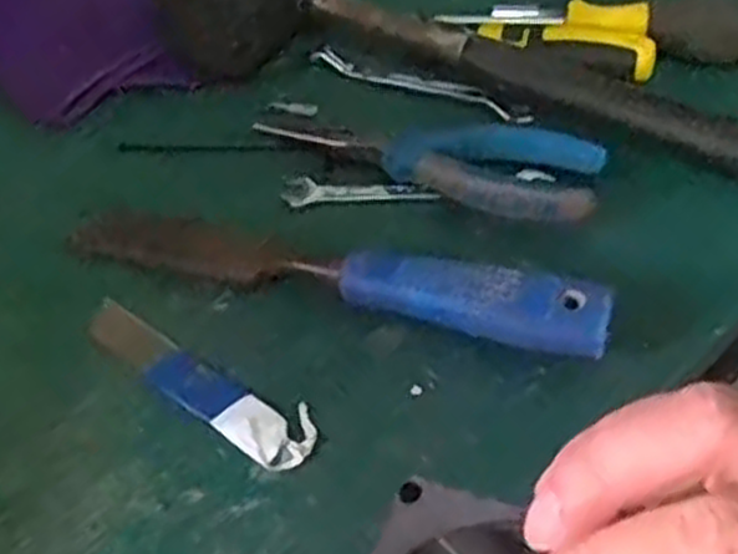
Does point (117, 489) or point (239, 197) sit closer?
point (117, 489)

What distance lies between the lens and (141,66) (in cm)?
48.7

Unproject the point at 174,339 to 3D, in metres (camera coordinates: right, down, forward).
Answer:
(-0.077, 0.025, 0.376)

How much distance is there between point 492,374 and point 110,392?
0.15m

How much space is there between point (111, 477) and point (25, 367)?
61 millimetres

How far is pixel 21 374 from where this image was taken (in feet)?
1.19

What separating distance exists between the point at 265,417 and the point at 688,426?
0.634 ft

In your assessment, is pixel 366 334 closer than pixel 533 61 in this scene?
Yes

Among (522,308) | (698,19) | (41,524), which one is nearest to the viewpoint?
(41,524)

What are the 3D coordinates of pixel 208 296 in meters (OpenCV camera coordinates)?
(-0.066, 0.008, 0.390)

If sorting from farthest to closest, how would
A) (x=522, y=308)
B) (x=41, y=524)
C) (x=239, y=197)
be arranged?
(x=239, y=197) > (x=522, y=308) > (x=41, y=524)

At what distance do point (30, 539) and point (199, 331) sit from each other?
3.95 inches

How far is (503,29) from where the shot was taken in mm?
491

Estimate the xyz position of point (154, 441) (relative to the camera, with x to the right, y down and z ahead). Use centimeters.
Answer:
(-7.8, 6.0, 34.5)

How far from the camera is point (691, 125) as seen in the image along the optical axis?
0.42 metres

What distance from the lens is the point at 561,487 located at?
0.20 metres

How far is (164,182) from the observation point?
0.43 m

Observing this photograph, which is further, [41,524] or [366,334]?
[366,334]

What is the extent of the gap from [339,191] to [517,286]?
105 mm

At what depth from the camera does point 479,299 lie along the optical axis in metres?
0.36

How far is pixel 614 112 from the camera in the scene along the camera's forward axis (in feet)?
1.43

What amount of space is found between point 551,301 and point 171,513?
0.16m

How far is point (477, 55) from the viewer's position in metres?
0.45
